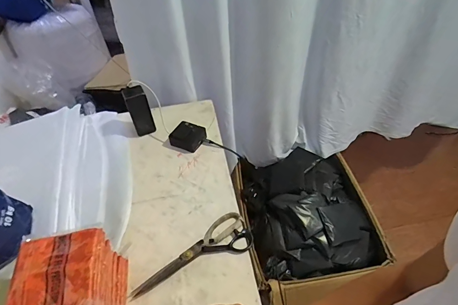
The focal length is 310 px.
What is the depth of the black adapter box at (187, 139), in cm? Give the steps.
Edges: (172, 131), (203, 142)
Physical size across the view ≈ 8.9 cm
Size in the image = √((203 − 172)² + (142 − 131)²) = 33 px
Depth = focal length × physical size ÷ size in the image = 310 × 8.9 ÷ 33 = 83.6 cm
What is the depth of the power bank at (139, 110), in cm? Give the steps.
Edges: (131, 86), (148, 134)
Physical size across the view ≈ 13.8 cm
Size in the image = √((148 − 131)² + (134 − 86)²) = 51 px
Depth = focal length × physical size ÷ size in the image = 310 × 13.8 ÷ 51 = 83.9 cm
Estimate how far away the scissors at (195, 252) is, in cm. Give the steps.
Edges: (128, 297), (252, 235)
Physical size across the view ≈ 27.4 cm
Size in the image = √((252 − 128)² + (297 − 235)²) = 139 px
Depth = focal length × physical size ÷ size in the image = 310 × 27.4 ÷ 139 = 61.1 cm
